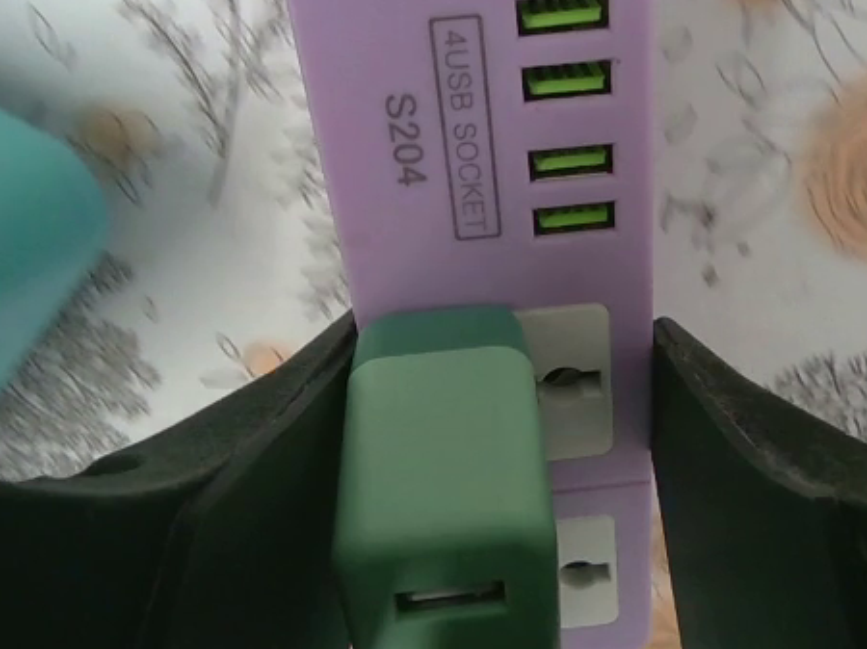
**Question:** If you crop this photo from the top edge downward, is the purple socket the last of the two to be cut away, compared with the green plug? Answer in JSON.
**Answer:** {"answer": "no"}

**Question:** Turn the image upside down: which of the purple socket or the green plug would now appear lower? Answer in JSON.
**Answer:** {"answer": "the purple socket"}

